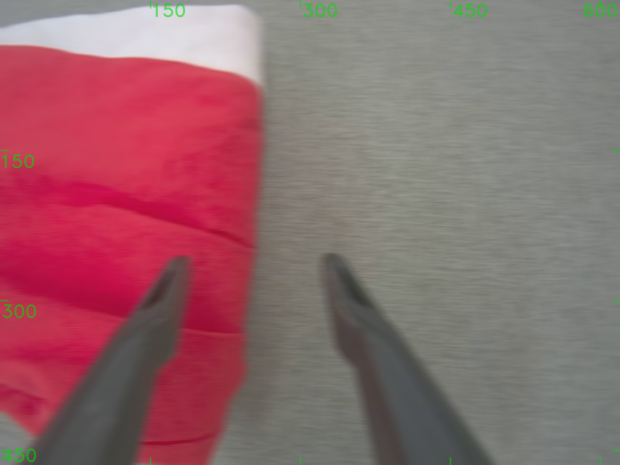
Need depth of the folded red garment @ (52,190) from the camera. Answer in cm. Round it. 11 centimeters.
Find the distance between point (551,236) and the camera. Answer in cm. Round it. 14 centimeters.
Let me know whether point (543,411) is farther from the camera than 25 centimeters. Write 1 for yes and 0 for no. 0
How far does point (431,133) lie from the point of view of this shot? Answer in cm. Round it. 16 centimeters.
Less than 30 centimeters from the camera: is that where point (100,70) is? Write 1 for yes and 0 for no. 1
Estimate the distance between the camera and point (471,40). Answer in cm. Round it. 17 centimeters.
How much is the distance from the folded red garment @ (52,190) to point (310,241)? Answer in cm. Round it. 11 centimeters.
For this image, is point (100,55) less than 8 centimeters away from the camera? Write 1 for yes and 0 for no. 0
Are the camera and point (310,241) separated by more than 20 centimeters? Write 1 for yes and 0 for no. 0
